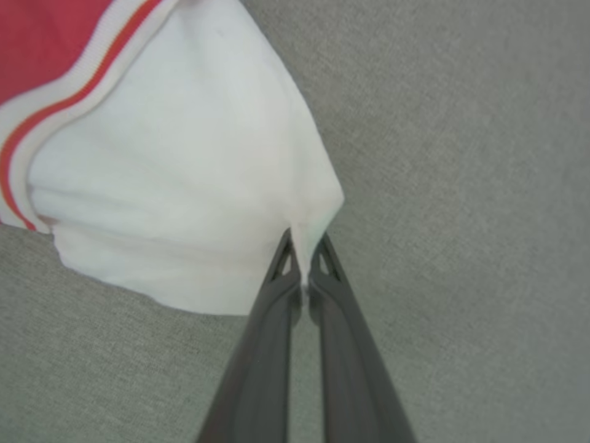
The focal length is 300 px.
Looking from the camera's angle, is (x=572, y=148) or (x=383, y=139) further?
(x=572, y=148)

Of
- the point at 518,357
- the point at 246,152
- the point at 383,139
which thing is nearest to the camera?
the point at 246,152

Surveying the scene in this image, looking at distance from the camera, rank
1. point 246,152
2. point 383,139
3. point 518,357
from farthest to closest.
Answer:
1. point 518,357
2. point 383,139
3. point 246,152

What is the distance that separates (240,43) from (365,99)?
6.7cm

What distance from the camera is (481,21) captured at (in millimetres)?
171

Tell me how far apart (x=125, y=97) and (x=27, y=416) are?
163 mm

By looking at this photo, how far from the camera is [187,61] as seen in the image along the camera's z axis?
0.440 ft

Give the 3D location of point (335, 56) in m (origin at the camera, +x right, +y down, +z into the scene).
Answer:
(0.021, -0.085, 0.153)

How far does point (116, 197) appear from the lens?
13.2cm

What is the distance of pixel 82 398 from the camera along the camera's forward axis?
145 mm

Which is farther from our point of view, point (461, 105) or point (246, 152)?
point (461, 105)

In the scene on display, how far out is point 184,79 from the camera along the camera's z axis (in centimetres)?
13.5

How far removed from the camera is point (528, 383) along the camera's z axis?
18.6cm

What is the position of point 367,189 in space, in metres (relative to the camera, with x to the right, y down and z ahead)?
(0.038, -0.017, 0.158)

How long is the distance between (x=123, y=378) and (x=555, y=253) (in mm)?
259

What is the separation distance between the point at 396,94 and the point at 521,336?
16.8 cm

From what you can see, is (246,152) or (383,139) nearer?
(246,152)

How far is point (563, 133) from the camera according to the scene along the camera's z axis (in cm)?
18.2

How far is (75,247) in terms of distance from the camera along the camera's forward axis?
0.451ft

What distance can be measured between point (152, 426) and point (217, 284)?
0.265ft

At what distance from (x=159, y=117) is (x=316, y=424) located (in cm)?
17.6

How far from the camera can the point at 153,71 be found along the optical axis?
13.4cm

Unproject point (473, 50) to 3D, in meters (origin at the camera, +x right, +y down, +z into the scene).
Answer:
(0.104, -0.100, 0.169)
